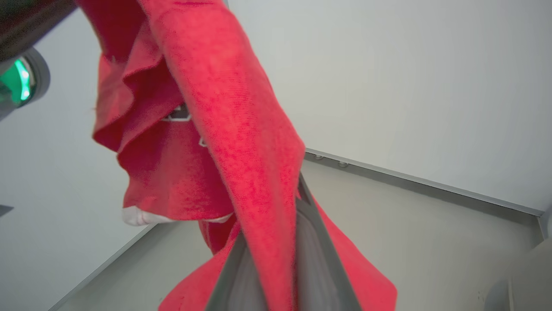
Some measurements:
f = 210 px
Judging from the image, how far is the surface at 266,55 from the surface at 358,112? Round it. 13 inches
From this vantage point, how far off is the surface at 395,149? Round it. 23 inches
Depth estimate for the surface at 508,135, please. Round it. 17 inches
